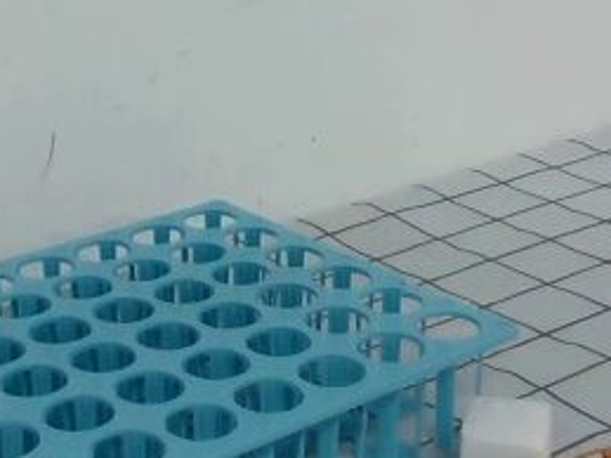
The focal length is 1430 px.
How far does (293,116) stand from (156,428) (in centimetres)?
37.3

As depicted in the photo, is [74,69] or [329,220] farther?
[329,220]

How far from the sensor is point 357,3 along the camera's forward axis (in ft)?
2.865

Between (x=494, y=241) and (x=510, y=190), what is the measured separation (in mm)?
113

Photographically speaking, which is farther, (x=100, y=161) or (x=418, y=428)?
(x=100, y=161)

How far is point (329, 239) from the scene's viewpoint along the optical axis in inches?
35.44

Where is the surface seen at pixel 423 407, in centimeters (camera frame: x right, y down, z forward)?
(5.3, 8.0, 65.2)

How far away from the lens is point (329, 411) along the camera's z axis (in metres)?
0.548

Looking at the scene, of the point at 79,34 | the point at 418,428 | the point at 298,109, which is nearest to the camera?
the point at 418,428

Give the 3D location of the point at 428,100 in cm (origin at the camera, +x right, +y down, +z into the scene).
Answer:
(8.1, -8.5, 95.4)

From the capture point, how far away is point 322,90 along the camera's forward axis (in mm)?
878

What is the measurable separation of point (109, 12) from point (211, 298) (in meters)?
0.183

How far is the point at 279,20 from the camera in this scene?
32.78 inches

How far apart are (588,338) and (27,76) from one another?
0.321 metres

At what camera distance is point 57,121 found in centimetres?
74.6

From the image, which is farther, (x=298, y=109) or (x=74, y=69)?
(x=298, y=109)

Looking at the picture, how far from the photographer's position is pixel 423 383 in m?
0.621

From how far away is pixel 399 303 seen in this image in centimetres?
66.3

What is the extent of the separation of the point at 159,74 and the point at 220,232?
95mm

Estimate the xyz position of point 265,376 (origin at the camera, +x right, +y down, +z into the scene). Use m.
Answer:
(-0.016, 0.059, 0.573)

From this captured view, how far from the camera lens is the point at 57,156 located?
0.754 meters

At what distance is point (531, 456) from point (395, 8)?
38.4cm

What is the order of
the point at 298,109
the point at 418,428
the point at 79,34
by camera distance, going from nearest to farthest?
1. the point at 418,428
2. the point at 79,34
3. the point at 298,109
